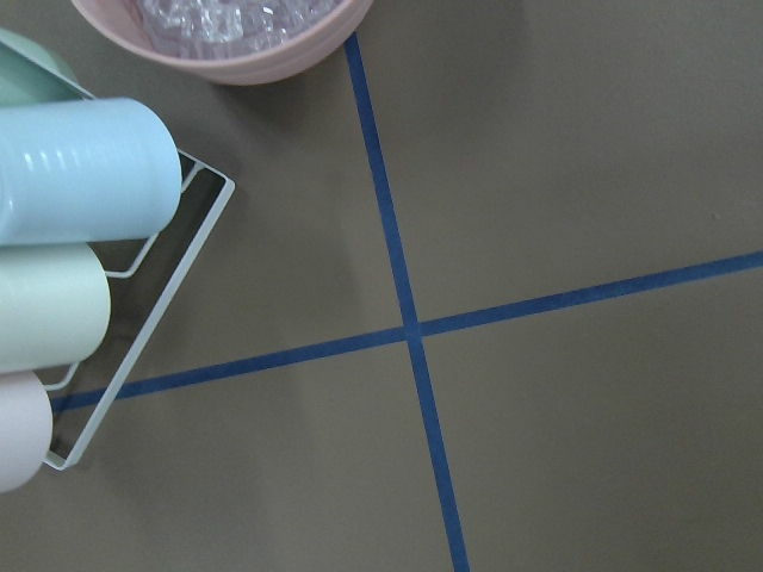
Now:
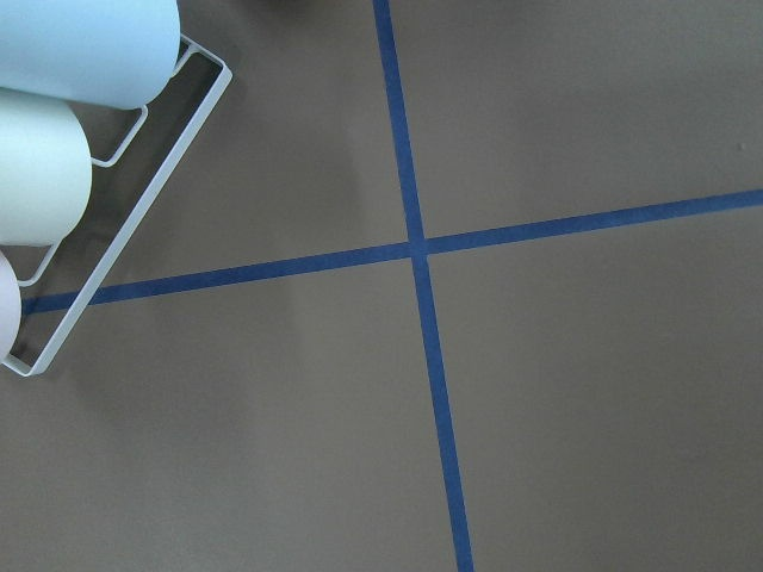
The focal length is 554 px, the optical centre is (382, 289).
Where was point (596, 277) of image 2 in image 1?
[584, 349]
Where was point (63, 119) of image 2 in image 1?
[83, 258]
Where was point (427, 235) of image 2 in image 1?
[420, 319]
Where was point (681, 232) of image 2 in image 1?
[662, 303]
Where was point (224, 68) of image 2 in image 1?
[227, 180]
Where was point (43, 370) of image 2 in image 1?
[76, 462]
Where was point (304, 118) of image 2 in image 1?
[301, 218]
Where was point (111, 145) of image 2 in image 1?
[129, 255]
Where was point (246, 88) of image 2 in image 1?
[248, 196]
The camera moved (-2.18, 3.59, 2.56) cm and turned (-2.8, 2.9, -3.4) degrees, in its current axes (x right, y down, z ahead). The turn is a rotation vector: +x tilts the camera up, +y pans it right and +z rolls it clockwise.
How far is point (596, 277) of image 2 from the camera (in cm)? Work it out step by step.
Same point in image 1: (584, 349)
Lens distortion: small
Corrected for the turn = (584, 349) rotated by (2.8, -2.9, 3.4) degrees = (549, 332)
Parallax in y = 332 − 277 = 55 px
Pixels from centre = 332 − 289 = 43 px
Depth = (focal length × move down − pixels from centre × move ahead) / parallax = (554 × 3.59 − 43 × 2.56) / 55 = (1988.86 − 110.08) / 55 = 1878.78 / 55 = 34.2 cm
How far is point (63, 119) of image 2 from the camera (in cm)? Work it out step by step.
Same point in image 1: (83, 258)
Lens distortion: small
Corrected for the turn = (83, 258) rotated by (2.8, -2.9, 3.4) degrees = (47, 210)
Parallax in y = 210 − 119 = 91 px
Pixels from centre = 210 − 289 = -79 px
Depth = (focal length × move down − pixels from centre × move ahead) / parallax = (554 × 3.59 − (-79) × 2.56) / 91 = (1988.86 − (-202.24)) / 91 = 2191.1 / 91 = 24.1 cm
